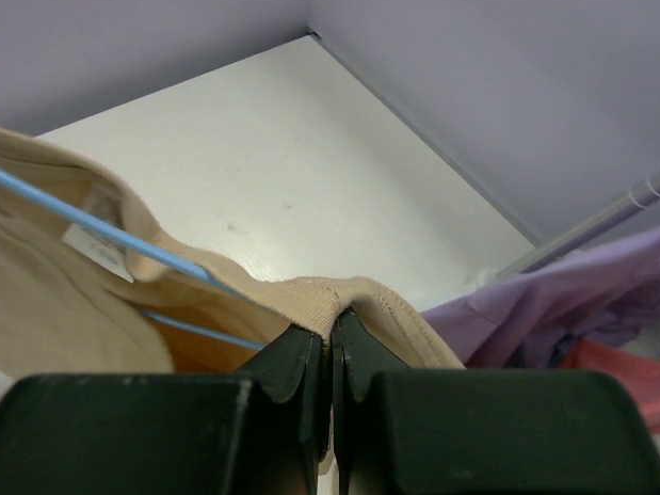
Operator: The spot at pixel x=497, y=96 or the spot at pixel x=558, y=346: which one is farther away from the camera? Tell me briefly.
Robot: The spot at pixel x=497, y=96, I'd say.
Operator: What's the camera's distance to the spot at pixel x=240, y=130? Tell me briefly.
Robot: Looks like 65.7 centimeters.
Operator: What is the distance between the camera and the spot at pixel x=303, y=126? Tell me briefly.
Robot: Maybe 69.1 centimeters.
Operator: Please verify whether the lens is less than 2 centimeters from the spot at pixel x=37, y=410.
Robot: Nope.
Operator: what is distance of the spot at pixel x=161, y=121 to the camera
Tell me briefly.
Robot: 63.2 centimeters from the camera.
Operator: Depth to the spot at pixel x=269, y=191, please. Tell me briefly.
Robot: Approximately 61.3 centimeters.
